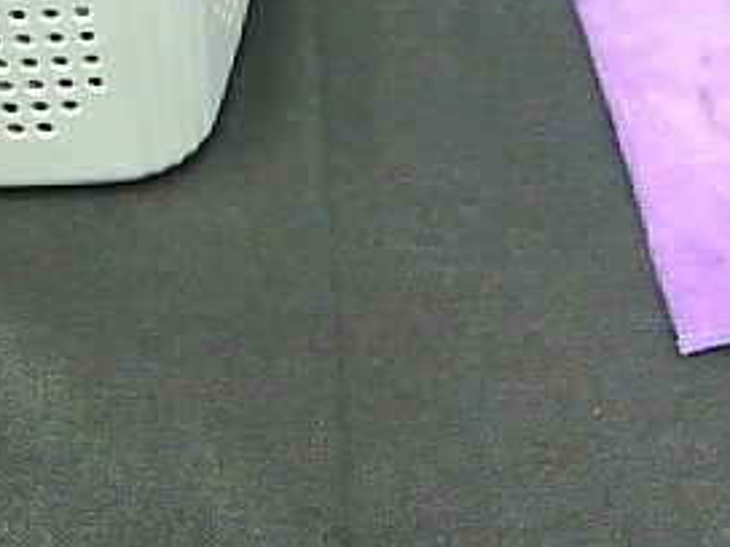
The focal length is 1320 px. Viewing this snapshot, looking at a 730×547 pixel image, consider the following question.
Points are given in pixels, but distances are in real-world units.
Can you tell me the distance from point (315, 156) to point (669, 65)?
16.0cm

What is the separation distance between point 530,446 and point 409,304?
7.3 centimetres

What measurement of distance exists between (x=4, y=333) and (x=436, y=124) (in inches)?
7.56

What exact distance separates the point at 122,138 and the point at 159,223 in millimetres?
35

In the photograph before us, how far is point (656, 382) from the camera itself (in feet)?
1.496

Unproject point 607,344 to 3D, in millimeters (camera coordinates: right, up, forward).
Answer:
(86, -25, 466)

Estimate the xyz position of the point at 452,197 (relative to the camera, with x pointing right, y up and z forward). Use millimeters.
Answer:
(34, 30, 515)

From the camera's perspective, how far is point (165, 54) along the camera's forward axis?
0.473 metres

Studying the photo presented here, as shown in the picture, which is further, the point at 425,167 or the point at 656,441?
the point at 425,167

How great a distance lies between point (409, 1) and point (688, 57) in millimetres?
124

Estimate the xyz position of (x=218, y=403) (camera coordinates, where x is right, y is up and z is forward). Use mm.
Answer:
(-50, -44, 447)

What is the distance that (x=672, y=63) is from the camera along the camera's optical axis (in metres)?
0.569

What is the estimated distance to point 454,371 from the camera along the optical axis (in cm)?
45.7

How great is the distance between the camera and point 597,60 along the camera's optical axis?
22.43 inches

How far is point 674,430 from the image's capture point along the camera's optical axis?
44.2 cm

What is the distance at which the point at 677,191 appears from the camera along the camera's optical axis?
51.7cm

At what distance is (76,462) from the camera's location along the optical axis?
0.430 meters

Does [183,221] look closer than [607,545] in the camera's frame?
No

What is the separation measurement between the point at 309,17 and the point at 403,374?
0.657ft

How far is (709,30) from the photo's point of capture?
0.583 meters
